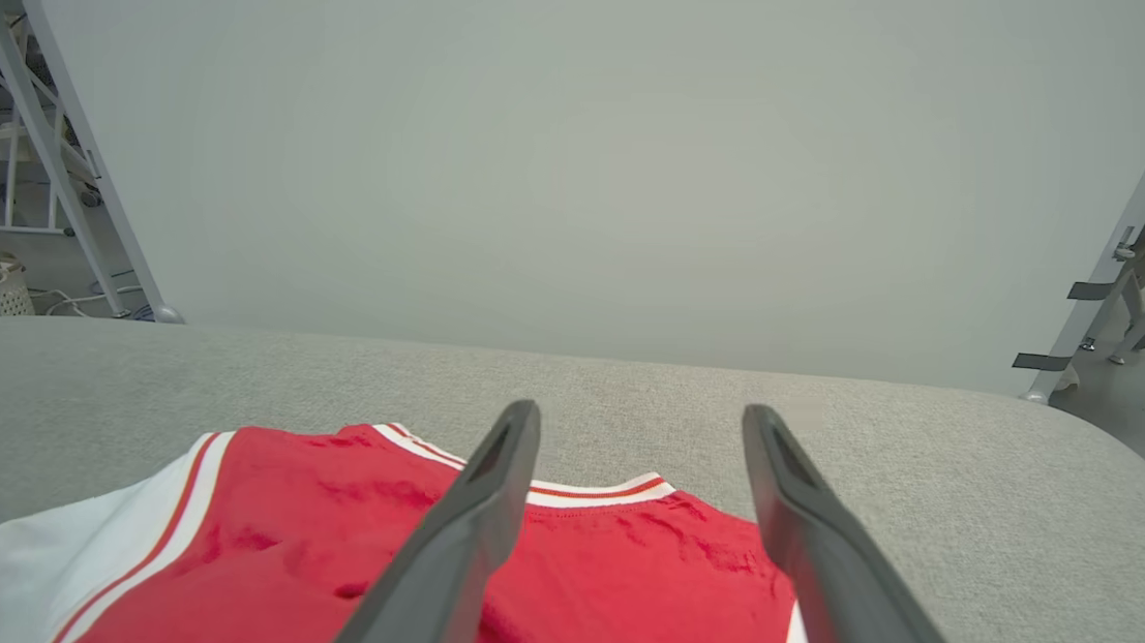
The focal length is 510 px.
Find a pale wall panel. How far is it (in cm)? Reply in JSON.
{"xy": [624, 176], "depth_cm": 54.2}
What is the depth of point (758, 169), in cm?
52.3
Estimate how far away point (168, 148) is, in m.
0.585
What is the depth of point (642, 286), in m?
0.606
